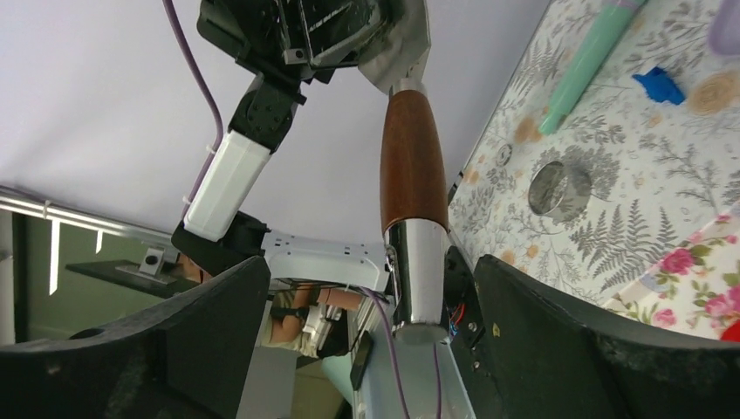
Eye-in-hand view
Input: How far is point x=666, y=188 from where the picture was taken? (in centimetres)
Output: 35.4 centimetres or so.
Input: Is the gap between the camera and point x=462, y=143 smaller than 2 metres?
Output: yes
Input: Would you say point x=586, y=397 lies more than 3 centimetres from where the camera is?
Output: yes
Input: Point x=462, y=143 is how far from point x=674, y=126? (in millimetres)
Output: I get 495 millimetres.
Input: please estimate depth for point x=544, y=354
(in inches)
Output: About 3.4 inches from the camera.
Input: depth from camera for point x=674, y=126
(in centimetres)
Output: Depth: 36.4 centimetres.
